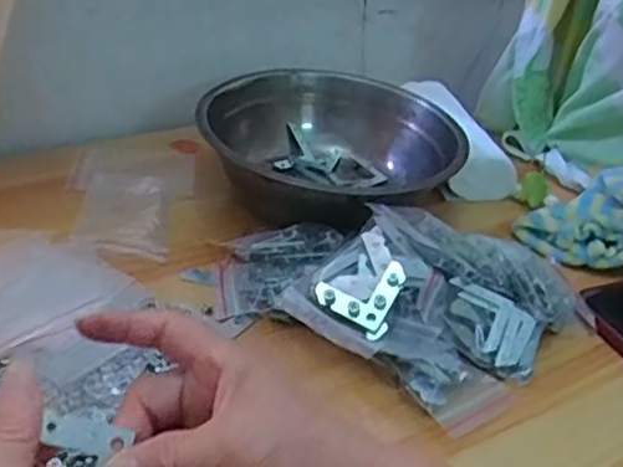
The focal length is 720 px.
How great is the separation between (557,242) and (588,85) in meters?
0.171

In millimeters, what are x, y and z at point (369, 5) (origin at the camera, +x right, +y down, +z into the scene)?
(61, -237, 749)

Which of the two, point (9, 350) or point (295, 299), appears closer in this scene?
point (9, 350)

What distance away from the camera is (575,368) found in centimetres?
46.8

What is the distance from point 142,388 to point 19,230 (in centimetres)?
23.3

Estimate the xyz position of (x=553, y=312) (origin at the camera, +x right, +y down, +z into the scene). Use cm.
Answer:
(15.6, 5.1, 46.6)

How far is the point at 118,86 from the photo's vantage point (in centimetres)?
64.6

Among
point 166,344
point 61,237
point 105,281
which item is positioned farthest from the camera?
point 61,237

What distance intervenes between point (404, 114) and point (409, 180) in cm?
7.1

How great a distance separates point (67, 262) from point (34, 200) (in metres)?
0.107

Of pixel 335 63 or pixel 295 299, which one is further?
pixel 335 63

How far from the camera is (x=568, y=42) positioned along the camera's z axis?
2.192 ft

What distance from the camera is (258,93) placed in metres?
0.639

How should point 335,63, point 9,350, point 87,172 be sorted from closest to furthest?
1. point 9,350
2. point 87,172
3. point 335,63

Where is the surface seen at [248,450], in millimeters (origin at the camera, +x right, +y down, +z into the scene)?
(-25, 85, 281)

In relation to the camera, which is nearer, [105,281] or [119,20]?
[105,281]

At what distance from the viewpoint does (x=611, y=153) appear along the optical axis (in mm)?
655

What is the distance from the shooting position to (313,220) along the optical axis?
1.770 feet

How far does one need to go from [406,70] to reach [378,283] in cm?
46.0

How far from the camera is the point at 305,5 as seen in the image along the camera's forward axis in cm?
72.2

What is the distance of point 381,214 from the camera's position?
48.3cm

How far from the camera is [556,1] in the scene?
25.15 inches

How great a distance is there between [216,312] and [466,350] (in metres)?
0.159
